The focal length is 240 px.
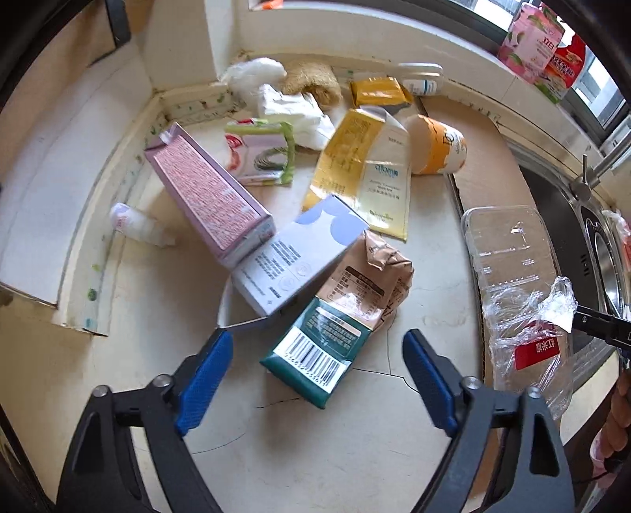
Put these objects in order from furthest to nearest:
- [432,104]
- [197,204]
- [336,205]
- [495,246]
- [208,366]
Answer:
[432,104]
[495,246]
[336,205]
[197,204]
[208,366]

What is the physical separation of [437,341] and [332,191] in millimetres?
135

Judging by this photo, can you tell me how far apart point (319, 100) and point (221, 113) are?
108 mm

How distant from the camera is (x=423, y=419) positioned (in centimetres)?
13.1

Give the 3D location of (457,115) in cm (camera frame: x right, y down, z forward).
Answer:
(20.3, -21.6, 25.0)

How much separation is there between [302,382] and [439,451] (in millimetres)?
131

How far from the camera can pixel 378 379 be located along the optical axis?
14.0 cm

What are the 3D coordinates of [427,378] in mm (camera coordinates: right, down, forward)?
(42, 42, 78)

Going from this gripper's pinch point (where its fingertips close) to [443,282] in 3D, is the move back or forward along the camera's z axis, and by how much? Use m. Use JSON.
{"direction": "forward", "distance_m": 0.036}

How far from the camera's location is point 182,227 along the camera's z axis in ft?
0.543

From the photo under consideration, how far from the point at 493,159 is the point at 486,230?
13.3 centimetres

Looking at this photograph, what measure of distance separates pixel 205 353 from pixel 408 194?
0.624ft

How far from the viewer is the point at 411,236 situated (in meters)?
0.178

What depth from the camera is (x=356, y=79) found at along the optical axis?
0.261 m

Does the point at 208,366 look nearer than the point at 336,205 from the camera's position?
Yes

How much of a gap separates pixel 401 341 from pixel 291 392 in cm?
7.8

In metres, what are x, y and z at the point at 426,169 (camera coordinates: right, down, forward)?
(0.095, -0.083, 0.178)

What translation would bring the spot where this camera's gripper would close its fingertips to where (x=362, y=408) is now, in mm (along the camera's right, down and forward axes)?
(30, 54, 3)

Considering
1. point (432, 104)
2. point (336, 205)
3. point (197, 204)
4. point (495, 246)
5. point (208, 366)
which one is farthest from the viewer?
point (432, 104)

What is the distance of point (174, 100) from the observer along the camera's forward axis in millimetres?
186

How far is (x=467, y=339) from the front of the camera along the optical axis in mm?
153

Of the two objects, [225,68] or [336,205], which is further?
[225,68]

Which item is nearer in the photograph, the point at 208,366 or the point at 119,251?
the point at 208,366

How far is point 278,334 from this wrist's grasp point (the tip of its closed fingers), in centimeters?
2.8

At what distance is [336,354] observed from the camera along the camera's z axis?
0.103 metres

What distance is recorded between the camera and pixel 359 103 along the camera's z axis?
0.212 m

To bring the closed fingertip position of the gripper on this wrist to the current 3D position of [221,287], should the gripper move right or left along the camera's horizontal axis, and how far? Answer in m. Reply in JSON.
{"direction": "left", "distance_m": 0.062}
